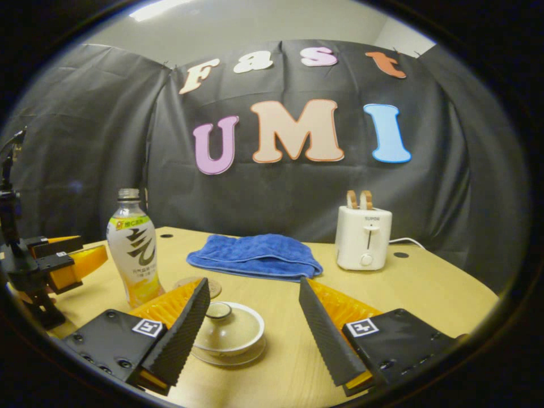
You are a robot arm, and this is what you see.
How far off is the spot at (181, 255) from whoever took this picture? 46.2 cm
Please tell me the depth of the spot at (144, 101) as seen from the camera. 86.4 cm
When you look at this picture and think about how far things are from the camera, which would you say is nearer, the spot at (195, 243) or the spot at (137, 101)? The spot at (195, 243)
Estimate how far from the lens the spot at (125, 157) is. 79.8 cm
